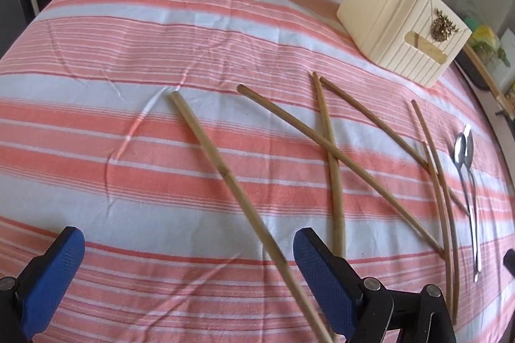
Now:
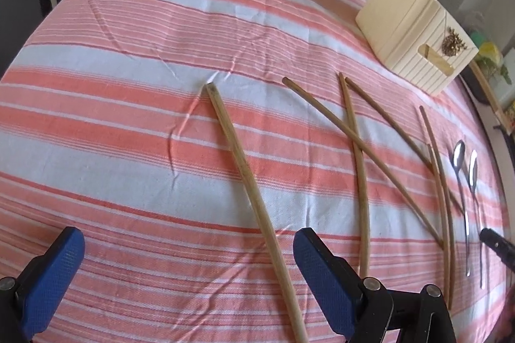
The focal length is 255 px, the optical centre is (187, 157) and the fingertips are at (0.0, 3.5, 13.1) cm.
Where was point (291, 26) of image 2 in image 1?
[257, 28]
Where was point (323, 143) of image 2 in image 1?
[288, 155]
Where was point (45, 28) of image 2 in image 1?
[7, 57]
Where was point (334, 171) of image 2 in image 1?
[301, 187]
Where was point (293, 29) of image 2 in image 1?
[260, 31]
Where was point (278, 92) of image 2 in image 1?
[234, 102]
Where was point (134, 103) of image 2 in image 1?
[77, 128]
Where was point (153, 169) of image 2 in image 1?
[88, 197]
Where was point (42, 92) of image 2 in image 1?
out of view
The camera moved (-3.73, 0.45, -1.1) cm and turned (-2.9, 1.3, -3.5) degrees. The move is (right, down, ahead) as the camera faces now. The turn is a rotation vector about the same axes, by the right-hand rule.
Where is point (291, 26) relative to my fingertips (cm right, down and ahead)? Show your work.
In image 1: (257, 28)
Lens distortion: too large to triangulate
Estimated depth ≈ 22.7 cm
Right of the camera ≈ 10.9 cm
Down from the camera ≈ -13.8 cm
Offset = (right, down, depth) - fingertips = (10.9, -13.8, 22.7) - (0.0, 3.5, 13.1) = (10.9, -17.3, 9.6) cm
Between the fingers? no
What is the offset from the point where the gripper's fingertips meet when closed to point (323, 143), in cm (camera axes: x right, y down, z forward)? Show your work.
In image 1: (288, 155)
Lens distortion: too large to triangulate
Estimated depth ≈ 16.4 cm
Right of the camera ≈ 9.7 cm
Down from the camera ≈ -1.0 cm
Offset = (right, down, depth) - fingertips = (9.7, -1.0, 16.4) - (0.0, 3.5, 13.1) = (9.7, -4.5, 3.3) cm
Between the fingers? no
